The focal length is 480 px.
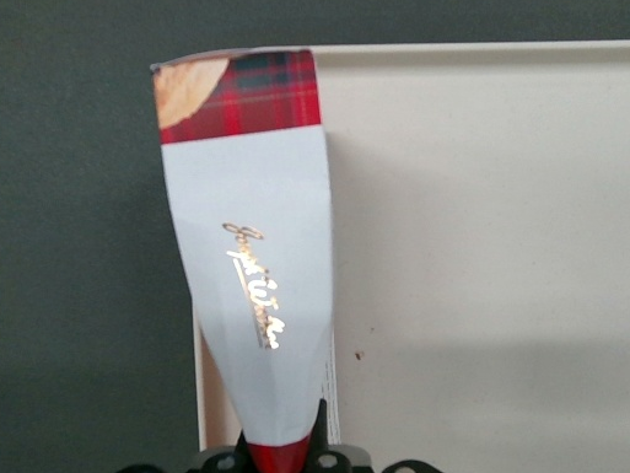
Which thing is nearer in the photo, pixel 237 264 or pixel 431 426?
pixel 237 264

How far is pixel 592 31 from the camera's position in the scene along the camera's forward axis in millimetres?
210

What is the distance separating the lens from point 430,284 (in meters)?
0.21

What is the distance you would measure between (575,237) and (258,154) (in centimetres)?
16.7

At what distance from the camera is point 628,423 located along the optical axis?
20.9 cm

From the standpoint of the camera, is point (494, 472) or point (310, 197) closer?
point (310, 197)

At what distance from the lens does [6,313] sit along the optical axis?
0.20 metres

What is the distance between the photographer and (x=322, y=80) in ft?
0.68

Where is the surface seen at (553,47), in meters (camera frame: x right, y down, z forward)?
(0.100, -0.079, 0.203)

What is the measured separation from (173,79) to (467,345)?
0.16 metres

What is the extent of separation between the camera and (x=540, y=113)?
209mm

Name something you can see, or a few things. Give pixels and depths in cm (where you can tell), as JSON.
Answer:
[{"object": "red cookie box", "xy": [252, 247], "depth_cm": 10.1}, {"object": "tray", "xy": [512, 272]}]

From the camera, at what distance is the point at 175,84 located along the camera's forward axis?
0.341ft

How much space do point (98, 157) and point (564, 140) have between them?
201mm

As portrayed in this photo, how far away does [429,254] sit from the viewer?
207 mm

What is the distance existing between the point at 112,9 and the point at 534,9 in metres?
0.18

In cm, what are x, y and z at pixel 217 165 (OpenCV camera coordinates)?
(-2.1, -1.5, 10.2)
